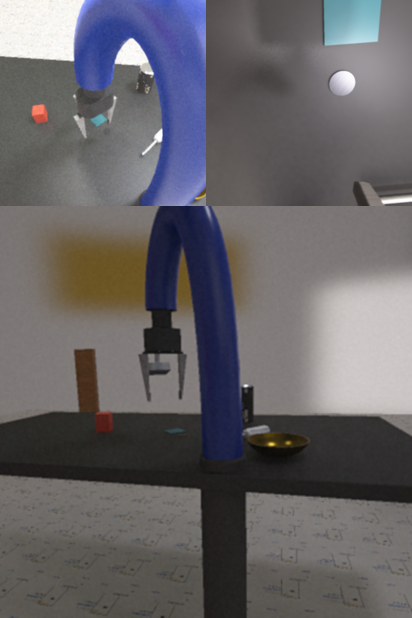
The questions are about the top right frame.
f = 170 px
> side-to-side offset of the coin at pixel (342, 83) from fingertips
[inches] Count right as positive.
+2.2
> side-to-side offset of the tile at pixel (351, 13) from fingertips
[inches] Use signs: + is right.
+2.3
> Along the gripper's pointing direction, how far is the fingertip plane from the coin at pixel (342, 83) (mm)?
100
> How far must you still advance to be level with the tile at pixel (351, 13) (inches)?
3.9
